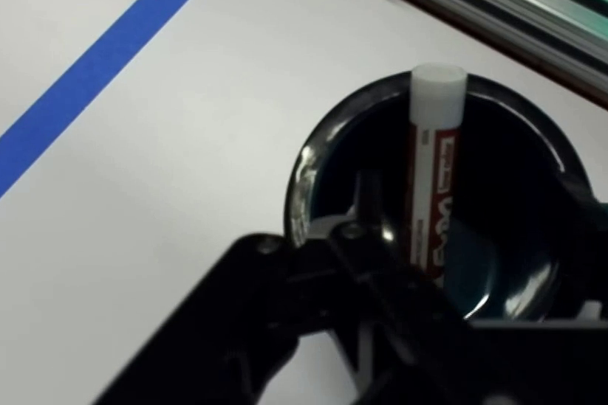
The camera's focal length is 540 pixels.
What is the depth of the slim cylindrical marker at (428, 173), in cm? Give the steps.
Physical size ≈ 1.6 cm
Edge pixels: (408, 172), (453, 176)
Size in pixels = sqrt((453 - 408)^2 + (176 - 172)^2) = 45 px
Depth = focal length * physical size / size in pixels = 540 * 1.6 / 45 = 19.2 cm
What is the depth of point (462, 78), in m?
0.177
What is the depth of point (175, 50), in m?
0.301
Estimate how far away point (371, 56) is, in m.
0.303
